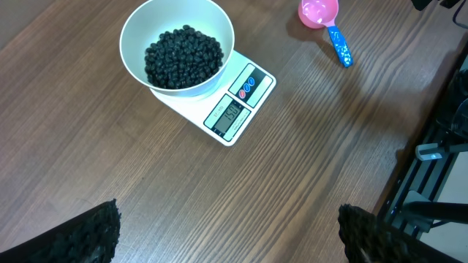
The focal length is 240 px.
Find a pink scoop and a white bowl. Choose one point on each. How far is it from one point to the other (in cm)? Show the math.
Pink scoop: pixel (317, 10), depth ~ 43.9 cm
White bowl: pixel (161, 15), depth ~ 38.8 cm
Gap in the image plane ~ 27.6 cm
Depth gap = 43.9 - 38.8 = 5.1 cm
Total distance = sqrt(gap in the image plane**2 + depth gap**2) = sqrt(27.6**2 + 5.1**2) = 28.1 cm
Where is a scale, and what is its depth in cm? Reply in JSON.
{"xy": [221, 110], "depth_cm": 40.5}
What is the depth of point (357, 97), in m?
0.438
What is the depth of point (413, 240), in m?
0.066
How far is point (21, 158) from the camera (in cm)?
40.1
